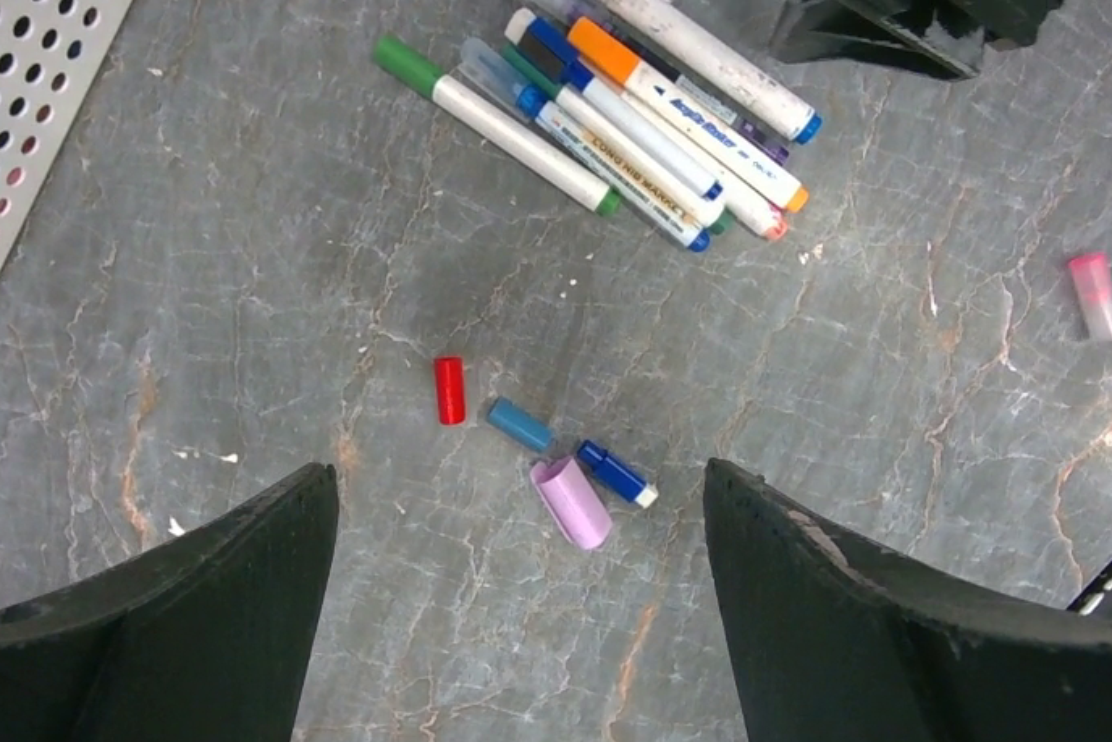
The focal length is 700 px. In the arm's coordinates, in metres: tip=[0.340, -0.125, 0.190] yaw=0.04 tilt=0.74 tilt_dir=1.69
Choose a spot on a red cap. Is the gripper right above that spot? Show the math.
Red cap: at (446, 364)
Spot straight below the gripper: (546, 369)
Error right in the image ≈ -0.045 m
Error up in the image ≈ 0.004 m
Image right, in the arm's axes = (cos(yaw), sin(yaw)) = (cos(0.04), sin(0.04)) = (0.999, 0.040)
Image up, in the arm's axes = (-sin(yaw), cos(yaw)) = (-0.040, 0.999)
Move = error right · image right + error up · image up = -0.045 · (0.999, 0.040) + 0.004 · (-0.040, 0.999) = (-0.045, 0.002) m
Target = tip + move = (0.340, -0.125) + (-0.045, 0.002) = (0.295, -0.123) m
Distance to move = √((-0.045)² + 0.002²) = 0.045 m
Lined up (within 0.02 m)? 0.045 ≥ 0.02, so no
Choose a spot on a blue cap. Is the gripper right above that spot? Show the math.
Blue cap: at (508, 417)
Spot straight below the gripper: (546, 369)
Error right in the image ≈ -0.017 m
Error up in the image ≈ -0.021 m
Image right, in the arm's axes = (cos(yaw), sin(yaw)) = (cos(0.04), sin(0.04)) = (0.999, 0.040)
Image up, in the arm's axes = (-sin(yaw), cos(yaw)) = (-0.040, 0.999)
Move = error right · image right + error up · image up = -0.017 · (0.999, 0.040) + (-0.021) · (-0.040, 0.999) = (-0.016, -0.022) m
Target = tip + move = (0.340, -0.125) + (-0.016, -0.022) = (0.324, -0.147) m
Distance to move = √((-0.016)² + (-0.022)²) = 0.027 m
Lined up (within 0.02 m)? 0.027 ≥ 0.02, so no
